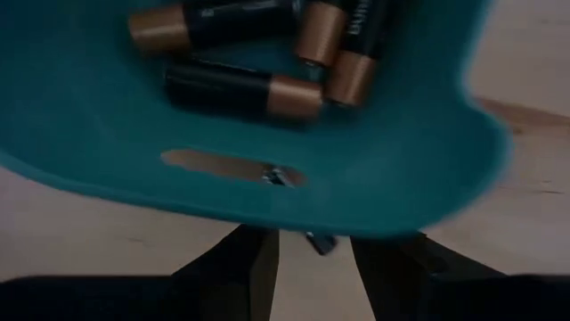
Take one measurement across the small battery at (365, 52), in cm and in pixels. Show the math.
Physical span ≈ 1.2 cm
Edges: (342, 44), (380, 58)
Span in pixels = √((380 − 342)² + (58 − 44)²) = 40 px
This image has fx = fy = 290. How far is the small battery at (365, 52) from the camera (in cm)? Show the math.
Distance from the camera = focal length × physical span ÷ span in pixels = 290 × 1.2 ÷ 40 = 8.7 cm
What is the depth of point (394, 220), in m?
0.061
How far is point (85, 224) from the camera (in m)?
0.118
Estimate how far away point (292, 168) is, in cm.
10.2
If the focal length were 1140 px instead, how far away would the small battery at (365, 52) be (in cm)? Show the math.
Distance from the camera = focal length × physical span ÷ span in pixels = 1140 × 1.2 ÷ 40 = 34.2 cm
